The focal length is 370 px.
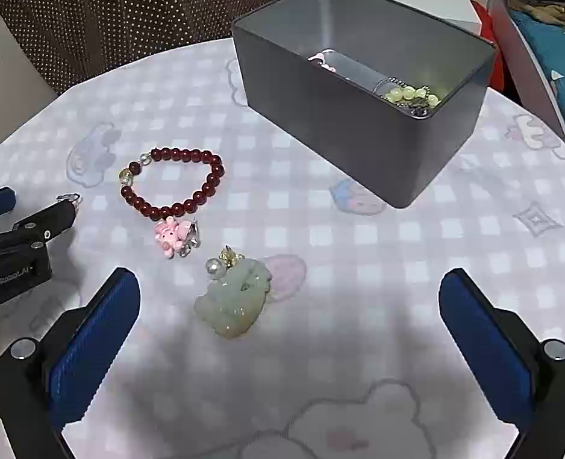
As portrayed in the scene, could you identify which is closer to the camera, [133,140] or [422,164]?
[422,164]

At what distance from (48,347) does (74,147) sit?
24.3 cm

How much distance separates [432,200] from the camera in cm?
20.4

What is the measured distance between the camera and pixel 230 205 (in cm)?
21.9

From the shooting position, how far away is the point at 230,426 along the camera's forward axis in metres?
0.154

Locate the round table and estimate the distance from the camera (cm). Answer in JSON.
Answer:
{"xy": [500, 258], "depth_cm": 17.9}

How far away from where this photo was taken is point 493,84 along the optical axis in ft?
3.120

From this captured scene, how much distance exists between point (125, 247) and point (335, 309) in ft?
0.416

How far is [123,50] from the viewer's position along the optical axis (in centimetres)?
61.2

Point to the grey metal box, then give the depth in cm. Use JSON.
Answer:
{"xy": [361, 88], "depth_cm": 16.0}

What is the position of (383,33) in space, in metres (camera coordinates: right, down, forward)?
(0.073, -0.137, 0.231)

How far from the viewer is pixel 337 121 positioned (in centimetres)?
19.2

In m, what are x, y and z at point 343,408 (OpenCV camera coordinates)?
(0.027, 0.082, 0.154)

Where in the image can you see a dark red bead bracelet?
(173, 181)

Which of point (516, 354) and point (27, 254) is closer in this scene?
point (516, 354)

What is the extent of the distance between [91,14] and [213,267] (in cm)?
65.6

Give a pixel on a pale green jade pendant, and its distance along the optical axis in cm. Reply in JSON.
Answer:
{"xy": [235, 297], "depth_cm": 18.8}

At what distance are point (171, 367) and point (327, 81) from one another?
0.536 ft

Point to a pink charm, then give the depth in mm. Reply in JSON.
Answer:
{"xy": [171, 235], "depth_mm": 205}

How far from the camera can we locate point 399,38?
22.3cm

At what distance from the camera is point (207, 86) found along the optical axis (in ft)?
0.921

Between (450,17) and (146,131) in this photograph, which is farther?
(450,17)
